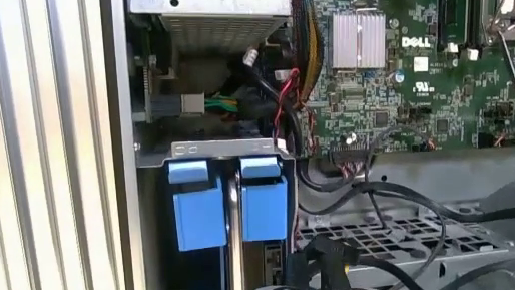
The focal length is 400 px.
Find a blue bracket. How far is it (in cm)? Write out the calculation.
Pixel: (198, 204)
Edge pixels: (192, 161), (203, 248)
Apparent size = √((203 - 192)² + (248 - 161)²) = 88 px
Physical size ≈ 4.0 cm
Distance = focal length · physical size / apparent size = 400 · 4.0 / 88 = 18.2 cm
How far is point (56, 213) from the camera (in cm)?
31.3
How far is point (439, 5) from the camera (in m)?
0.329
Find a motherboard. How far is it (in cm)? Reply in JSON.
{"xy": [437, 3], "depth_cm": 33.0}
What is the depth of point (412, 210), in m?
0.367
